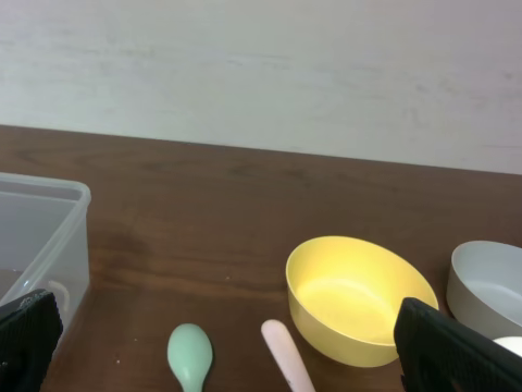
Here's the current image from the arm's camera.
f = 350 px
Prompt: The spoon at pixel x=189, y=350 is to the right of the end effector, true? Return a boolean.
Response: false

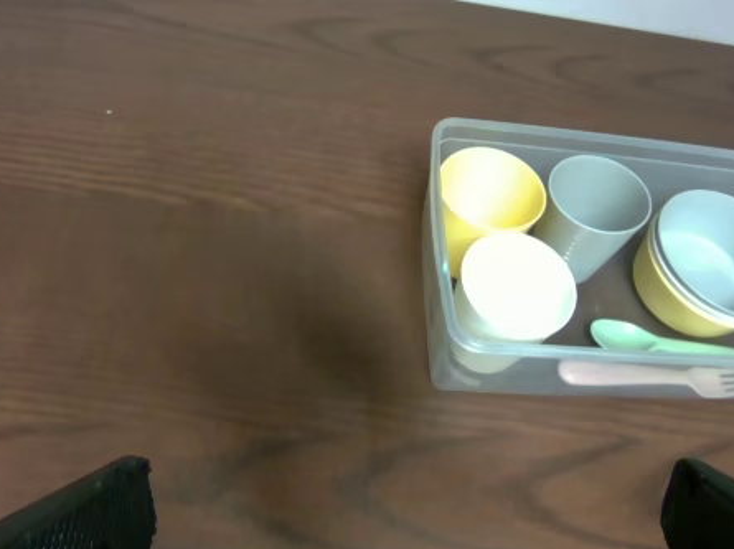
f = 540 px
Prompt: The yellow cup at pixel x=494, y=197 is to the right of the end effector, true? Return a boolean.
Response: true

